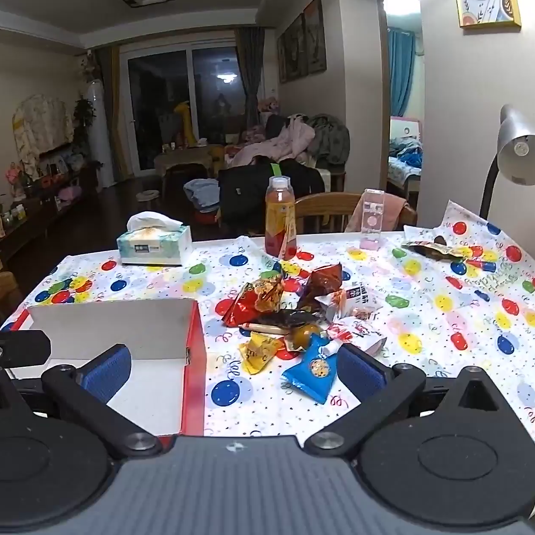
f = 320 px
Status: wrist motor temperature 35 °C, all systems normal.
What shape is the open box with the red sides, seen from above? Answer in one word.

Rectangular

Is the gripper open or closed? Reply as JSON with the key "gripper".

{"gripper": "open"}

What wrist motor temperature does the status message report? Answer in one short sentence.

The wrist motor temperature is 35 °C.

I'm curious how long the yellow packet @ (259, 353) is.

60 millimetres

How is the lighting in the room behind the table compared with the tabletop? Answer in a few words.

Dimmer than the tabletop

